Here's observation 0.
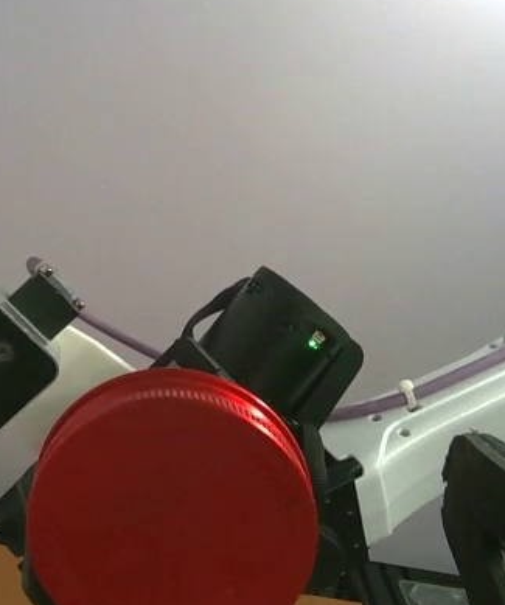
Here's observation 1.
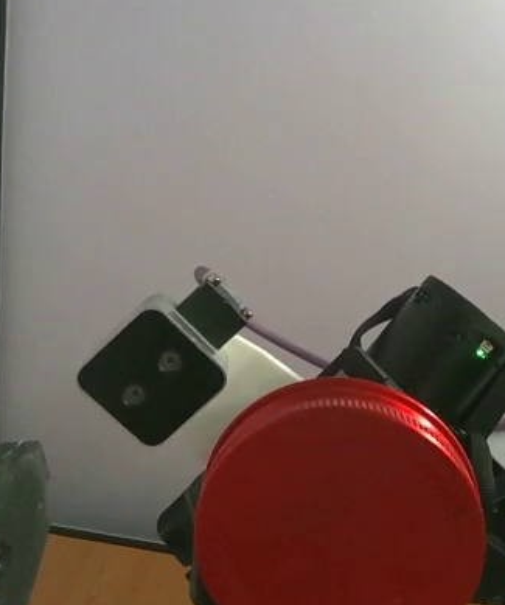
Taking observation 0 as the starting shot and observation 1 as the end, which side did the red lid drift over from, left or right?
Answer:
Left
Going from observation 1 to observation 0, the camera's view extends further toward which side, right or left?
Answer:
Right
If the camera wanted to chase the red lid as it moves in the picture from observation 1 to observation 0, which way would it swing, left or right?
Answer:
Left
